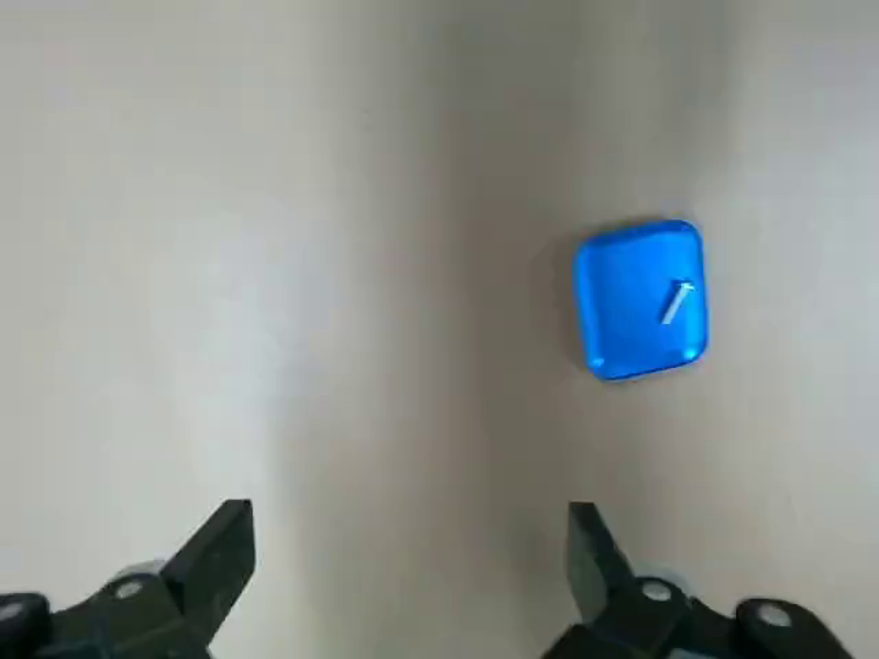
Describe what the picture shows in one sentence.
A small silver screw lies in a shiny blue, rounded square tray on a plain pale surface, with two black gripper fingers at the bottom of the view.

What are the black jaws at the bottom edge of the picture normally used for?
They are used to grasp and hold objects.

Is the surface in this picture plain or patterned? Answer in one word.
Plain

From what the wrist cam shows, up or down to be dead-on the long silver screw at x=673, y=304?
up

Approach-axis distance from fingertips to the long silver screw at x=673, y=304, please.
about 0.220 metres

